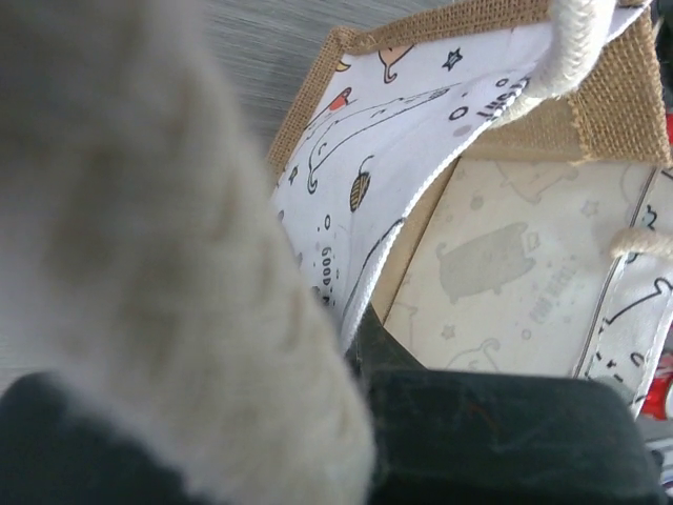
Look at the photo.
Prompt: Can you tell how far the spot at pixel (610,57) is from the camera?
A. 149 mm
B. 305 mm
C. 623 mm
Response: A

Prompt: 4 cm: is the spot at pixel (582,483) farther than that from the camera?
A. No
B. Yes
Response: A

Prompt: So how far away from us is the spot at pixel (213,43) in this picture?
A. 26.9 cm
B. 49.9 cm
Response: A

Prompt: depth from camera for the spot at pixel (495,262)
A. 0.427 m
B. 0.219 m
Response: B

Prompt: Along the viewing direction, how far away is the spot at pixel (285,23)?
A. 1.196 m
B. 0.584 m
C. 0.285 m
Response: C

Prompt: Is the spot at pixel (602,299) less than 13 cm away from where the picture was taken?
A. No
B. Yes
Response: A

